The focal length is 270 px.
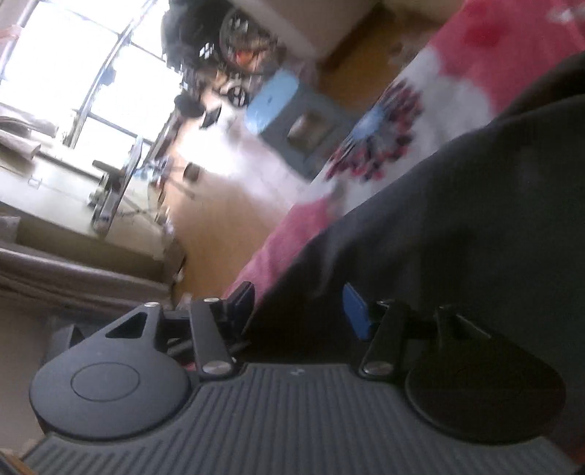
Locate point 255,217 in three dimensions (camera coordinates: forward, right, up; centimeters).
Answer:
(128.4, -20.7, 9.2)

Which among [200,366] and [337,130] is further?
[337,130]

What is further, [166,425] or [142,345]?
[142,345]

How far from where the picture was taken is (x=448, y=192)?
0.538 ft

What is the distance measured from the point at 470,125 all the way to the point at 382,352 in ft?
0.719

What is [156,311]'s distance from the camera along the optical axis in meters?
0.080

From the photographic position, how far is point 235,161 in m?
1.633

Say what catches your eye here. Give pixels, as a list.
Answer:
- garment [457,219]

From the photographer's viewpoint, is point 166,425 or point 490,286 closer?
point 166,425

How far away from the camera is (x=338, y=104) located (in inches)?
42.46

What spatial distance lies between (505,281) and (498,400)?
0.126 m

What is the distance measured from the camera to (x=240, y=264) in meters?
1.254

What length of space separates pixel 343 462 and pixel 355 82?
1.295 meters

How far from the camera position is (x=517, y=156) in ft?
0.445

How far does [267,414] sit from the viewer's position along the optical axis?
46mm

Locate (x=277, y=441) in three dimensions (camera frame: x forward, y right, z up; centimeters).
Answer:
(3.9, -0.4, -3.7)

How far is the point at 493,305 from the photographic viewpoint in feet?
0.449

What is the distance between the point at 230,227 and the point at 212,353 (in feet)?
4.599
